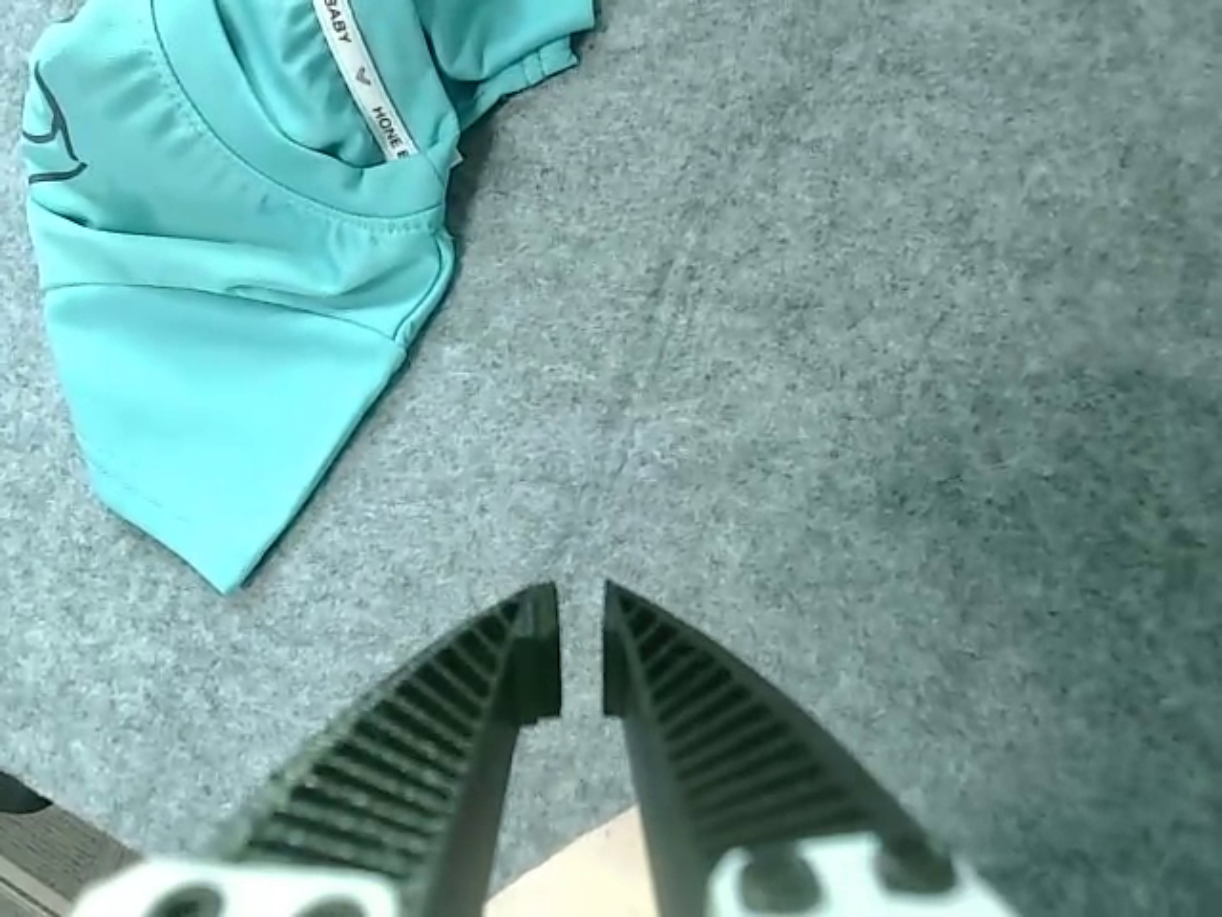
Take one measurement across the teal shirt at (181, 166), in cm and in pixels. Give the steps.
True span: about 14.2 cm
Endpoints: (30, 80), (433, 310)
Span in pixels = sqrt((433 - 30)^2 + (310 - 80)^2) = 464 px
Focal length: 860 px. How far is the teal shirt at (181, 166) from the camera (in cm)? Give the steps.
Distance = focal length * true span / span in pixels = 860 * 14.2 / 464 = 26.3 cm
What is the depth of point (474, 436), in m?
0.281
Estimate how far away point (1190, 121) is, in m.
0.243
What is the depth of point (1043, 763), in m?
0.229
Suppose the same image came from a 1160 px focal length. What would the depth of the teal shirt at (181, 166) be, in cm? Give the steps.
Distance = focal length * true span / span in pixels = 1160 * 14.2 / 464 = 35.5 cm
